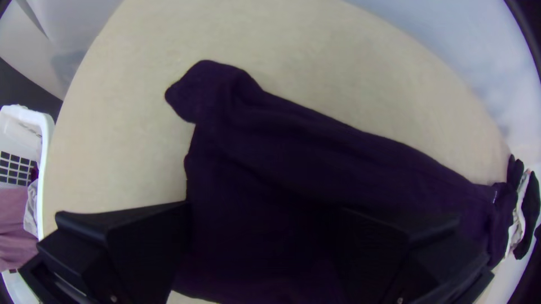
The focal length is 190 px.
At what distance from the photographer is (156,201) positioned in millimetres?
118

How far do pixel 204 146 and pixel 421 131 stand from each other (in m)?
0.20

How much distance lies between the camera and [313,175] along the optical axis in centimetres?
10.6

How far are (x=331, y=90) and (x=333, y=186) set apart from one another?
0.08 metres

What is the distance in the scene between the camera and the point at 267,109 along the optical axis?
0.361 feet

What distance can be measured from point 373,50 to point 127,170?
0.25 meters

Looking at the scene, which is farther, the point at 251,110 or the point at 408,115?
the point at 408,115

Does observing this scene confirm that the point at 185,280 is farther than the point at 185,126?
No

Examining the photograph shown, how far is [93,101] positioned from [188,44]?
0.10 m

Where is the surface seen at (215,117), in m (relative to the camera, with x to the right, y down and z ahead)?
(-0.022, -0.021, 0.103)

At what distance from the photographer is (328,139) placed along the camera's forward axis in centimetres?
11.0

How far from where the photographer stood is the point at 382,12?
174 mm

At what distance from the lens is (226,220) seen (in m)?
0.10

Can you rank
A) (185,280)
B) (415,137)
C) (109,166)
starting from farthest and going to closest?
(415,137)
(109,166)
(185,280)

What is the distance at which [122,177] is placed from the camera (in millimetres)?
119

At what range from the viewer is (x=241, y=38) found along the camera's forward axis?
144 millimetres

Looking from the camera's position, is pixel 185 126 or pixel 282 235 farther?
pixel 185 126

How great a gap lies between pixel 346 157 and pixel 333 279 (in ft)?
0.26

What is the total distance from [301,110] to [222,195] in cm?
6.9

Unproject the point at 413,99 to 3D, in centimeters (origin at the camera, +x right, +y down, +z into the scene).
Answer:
(16.8, -6.0, 15.2)

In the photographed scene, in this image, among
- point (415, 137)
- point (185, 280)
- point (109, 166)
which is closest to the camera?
point (185, 280)

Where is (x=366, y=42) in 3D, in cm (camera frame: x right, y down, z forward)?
(11.7, -12.1, 15.7)

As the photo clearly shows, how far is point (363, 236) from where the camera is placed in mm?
64
